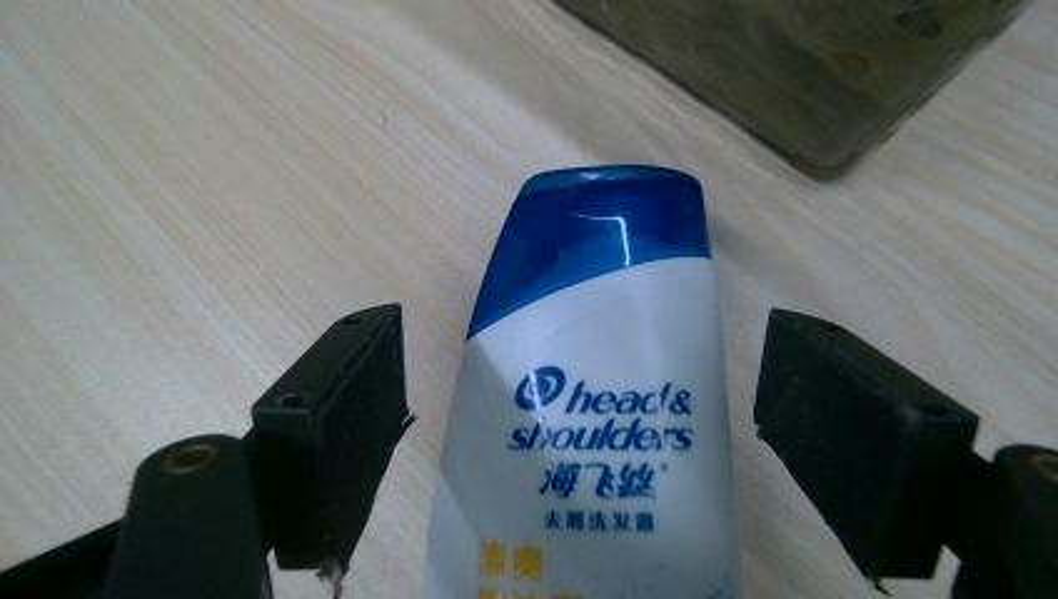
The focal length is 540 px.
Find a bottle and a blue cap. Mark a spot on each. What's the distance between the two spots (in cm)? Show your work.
Bottle: at (585, 507), depth ≈ 9.3 cm
Blue cap: at (600, 218), depth ≈ 10.9 cm
Gap in the image plane ≈ 5.2 cm
Depth gap = 10.9 − 9.3 = 1.6 cm
Distance = √(gap in the image plane² + depth gap²) = √(5.2² + 1.6²) = 5.4 cm
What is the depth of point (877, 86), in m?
0.113
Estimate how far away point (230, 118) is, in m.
0.161
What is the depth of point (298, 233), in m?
0.149
